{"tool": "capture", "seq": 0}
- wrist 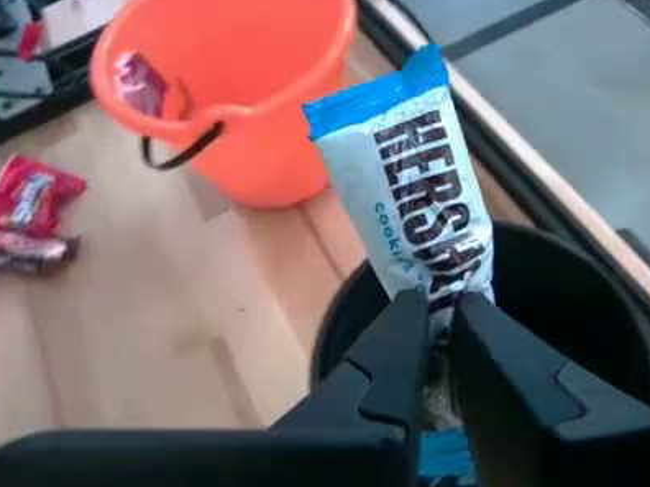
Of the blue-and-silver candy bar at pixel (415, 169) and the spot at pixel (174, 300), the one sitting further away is the spot at pixel (174, 300).
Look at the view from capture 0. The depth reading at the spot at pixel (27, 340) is 16.9 inches.
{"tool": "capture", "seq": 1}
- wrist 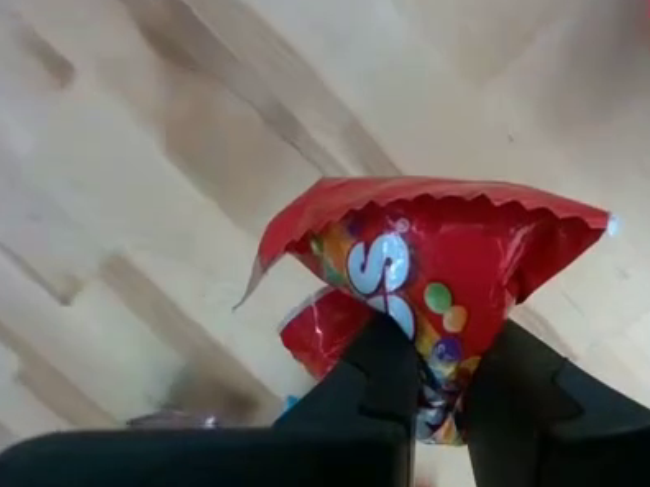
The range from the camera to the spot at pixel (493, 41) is 5.3 inches.
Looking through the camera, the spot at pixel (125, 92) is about 7.1 inches away.
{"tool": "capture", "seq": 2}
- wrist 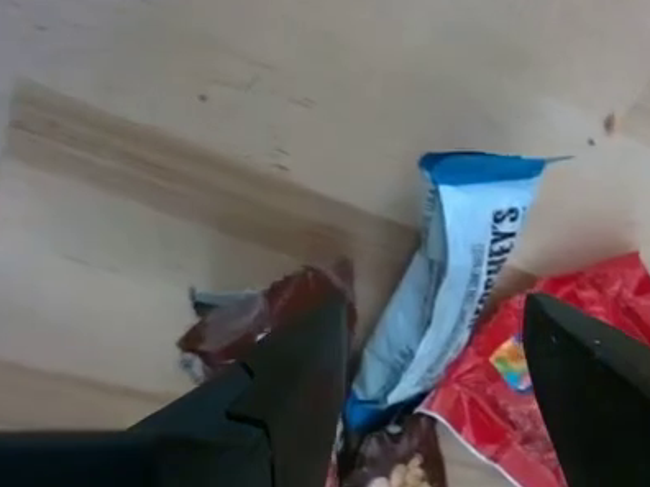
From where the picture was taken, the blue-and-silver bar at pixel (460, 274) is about 4.7 inches away.
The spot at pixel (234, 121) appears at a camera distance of 5.0 inches.
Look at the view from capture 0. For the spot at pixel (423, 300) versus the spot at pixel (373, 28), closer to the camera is the spot at pixel (423, 300).
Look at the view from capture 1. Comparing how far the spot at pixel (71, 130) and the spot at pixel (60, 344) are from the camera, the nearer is the spot at pixel (71, 130).
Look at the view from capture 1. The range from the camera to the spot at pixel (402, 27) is 5.6 inches.
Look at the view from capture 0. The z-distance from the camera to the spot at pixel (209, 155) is 13.4 inches.
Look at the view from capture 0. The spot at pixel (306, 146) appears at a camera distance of 14.1 inches.
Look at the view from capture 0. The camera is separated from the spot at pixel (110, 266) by 17.5 inches.
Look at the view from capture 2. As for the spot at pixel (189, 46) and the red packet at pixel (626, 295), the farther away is the red packet at pixel (626, 295).
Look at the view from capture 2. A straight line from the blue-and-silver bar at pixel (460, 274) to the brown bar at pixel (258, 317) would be 1.8 inches long.
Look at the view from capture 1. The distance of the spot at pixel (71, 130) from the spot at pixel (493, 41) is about 5.7 inches.
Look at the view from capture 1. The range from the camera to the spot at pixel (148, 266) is 8.2 inches.
